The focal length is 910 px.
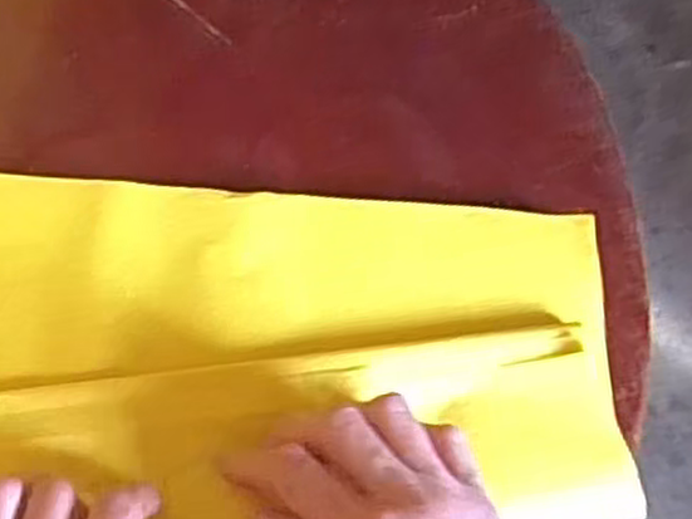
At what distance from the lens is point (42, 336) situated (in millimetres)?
427

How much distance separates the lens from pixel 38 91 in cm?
51.9

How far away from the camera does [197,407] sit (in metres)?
0.423

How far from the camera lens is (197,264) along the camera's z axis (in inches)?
18.11

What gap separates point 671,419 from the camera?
3.341 feet

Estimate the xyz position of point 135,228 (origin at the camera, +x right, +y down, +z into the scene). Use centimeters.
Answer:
(-11.2, -1.7, 46.5)

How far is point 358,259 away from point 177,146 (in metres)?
0.132

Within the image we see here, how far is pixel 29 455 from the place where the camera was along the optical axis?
0.392m

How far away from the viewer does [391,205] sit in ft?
1.651

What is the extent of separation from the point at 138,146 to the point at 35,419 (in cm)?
18.3

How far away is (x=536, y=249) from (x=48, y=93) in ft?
0.950

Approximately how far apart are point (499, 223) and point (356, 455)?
0.185 meters

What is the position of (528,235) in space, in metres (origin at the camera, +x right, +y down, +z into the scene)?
(0.092, -0.012, 0.506)

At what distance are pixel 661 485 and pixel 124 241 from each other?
2.307ft

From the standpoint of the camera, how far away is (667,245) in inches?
44.71

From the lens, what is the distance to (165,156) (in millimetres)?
518

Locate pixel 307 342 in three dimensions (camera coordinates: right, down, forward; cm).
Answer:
(-2.1, 4.1, 44.8)
